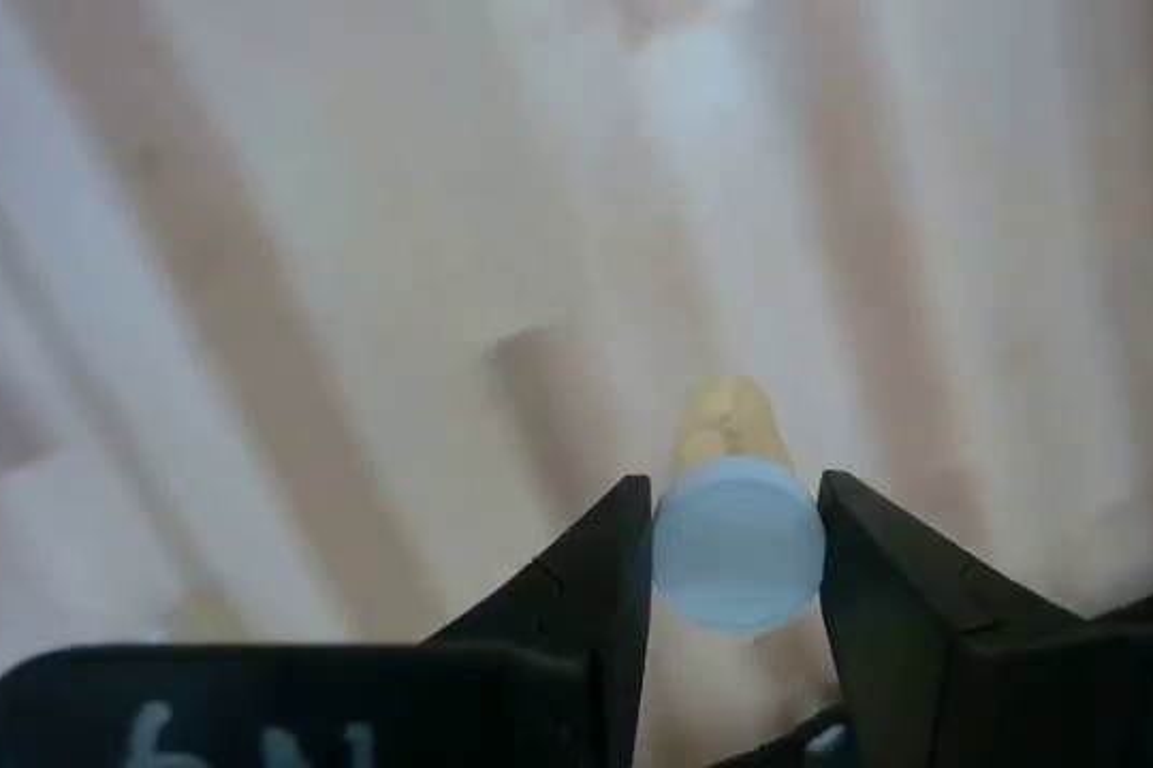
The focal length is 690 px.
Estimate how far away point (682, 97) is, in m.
0.240
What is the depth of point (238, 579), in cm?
26.3
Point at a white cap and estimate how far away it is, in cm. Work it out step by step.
Position in the image: (739, 536)
Endpoints: (739, 457), (739, 630)
Span in pixels = 630 - 457 = 173 px
Physical span ≈ 2.5 cm
Depth = focal length * physical span / span in pixels = 690 * 2.5 / 173 = 10.0 cm
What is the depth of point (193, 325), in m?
0.235
